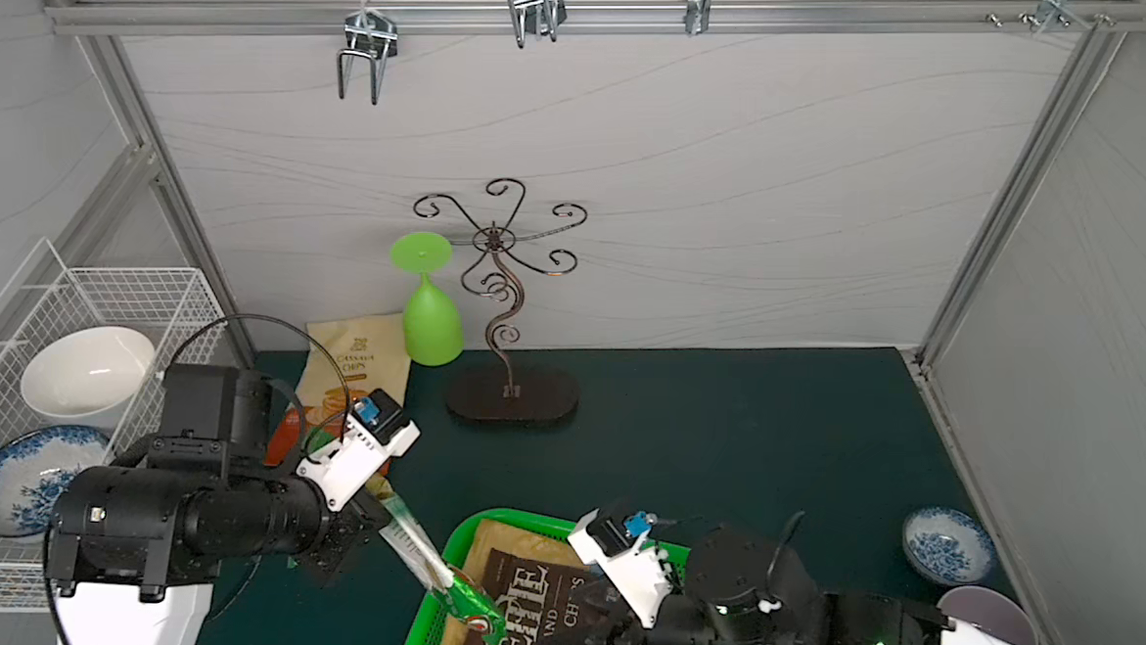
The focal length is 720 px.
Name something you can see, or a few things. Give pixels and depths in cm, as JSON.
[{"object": "dark metal ornament stand", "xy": [507, 393], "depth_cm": 116.7}]
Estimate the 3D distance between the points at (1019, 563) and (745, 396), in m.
0.47
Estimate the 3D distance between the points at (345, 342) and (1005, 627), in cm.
104.2
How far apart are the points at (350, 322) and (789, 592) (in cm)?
94.6
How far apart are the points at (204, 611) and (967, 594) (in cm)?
87.1
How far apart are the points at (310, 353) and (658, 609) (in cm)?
88.0
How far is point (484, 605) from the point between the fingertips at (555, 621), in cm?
6.3
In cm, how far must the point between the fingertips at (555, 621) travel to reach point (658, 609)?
11.1
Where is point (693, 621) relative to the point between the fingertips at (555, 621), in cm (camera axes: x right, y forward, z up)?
10.4, -9.1, 2.5
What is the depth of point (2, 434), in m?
0.68
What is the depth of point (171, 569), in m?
0.38
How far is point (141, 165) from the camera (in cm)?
91.8
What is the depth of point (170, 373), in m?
0.46
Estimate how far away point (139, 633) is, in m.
0.38
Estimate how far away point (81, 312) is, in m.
0.79
